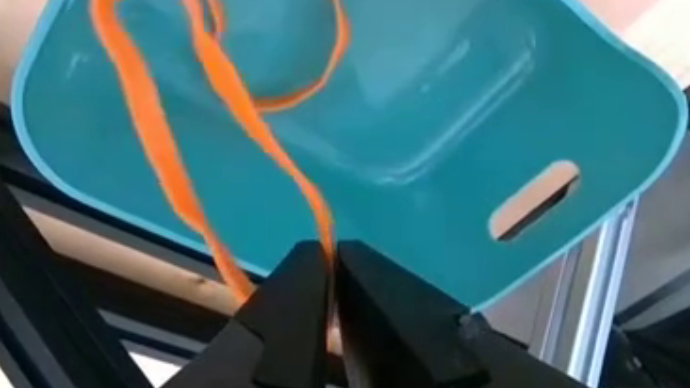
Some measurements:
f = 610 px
depth of pixel [55, 298]	15 centimetres
pixel [492, 249] observed depth	21 centimetres
Euclidean pixel [577, 211]–pixel [591, 353]	7 centimetres
distance camera to pixel [591, 353]	24 centimetres
range pixel [492, 249] to pixel [59, 174]	14 centimetres
